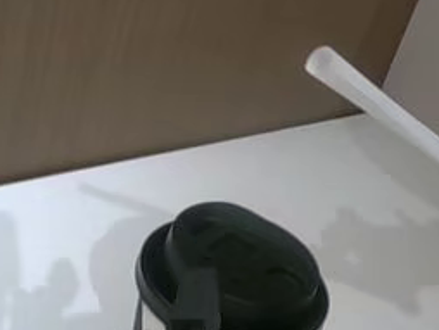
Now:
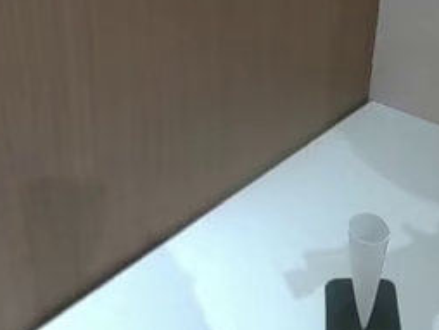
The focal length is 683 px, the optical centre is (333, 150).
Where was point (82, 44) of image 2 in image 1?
out of view
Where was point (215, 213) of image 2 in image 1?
[215, 155]
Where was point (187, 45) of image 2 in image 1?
out of view
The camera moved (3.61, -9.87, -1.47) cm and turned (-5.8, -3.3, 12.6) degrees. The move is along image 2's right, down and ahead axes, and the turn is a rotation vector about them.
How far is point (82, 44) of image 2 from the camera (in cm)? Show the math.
Match in image 1: out of view, so can't triangulate
Estimated depth ≈ 45.8 cm
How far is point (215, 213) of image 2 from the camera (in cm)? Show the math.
Match in image 1: (215, 155)
Lens distortion: small
With the camera's turn undone = (215, 155) rotated by (5.8, 3.3, -12.6) degrees = (251, 108)
Disparity in y = 108 − 213 = -105 px
Pixels from centre = 108 − 150 = -42 px
Depth = (focal length × move down − pixels from centre × move ahead) ÷ disparity = (683 × (-9.87) − (-42) × (-1.47)) ÷ (-105) = (-6741.21 − 61.74) ÷ (-105) = -6802.95 ÷ (-105) = 64.8 cm
